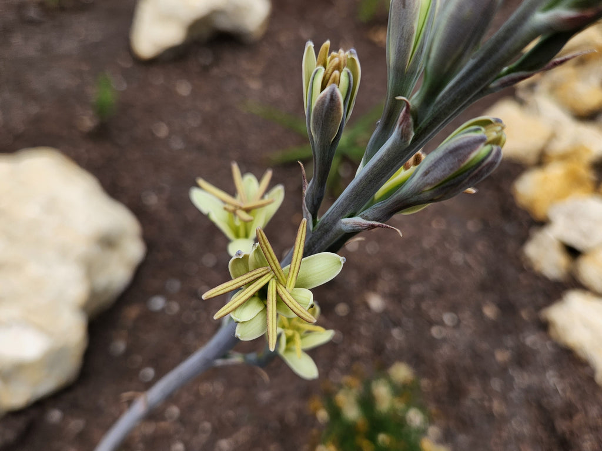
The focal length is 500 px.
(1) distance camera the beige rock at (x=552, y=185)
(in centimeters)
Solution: 48.8
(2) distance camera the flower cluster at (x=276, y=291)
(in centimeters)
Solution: 17.1
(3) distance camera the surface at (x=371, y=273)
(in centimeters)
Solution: 44.7
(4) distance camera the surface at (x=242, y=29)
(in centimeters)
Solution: 59.4
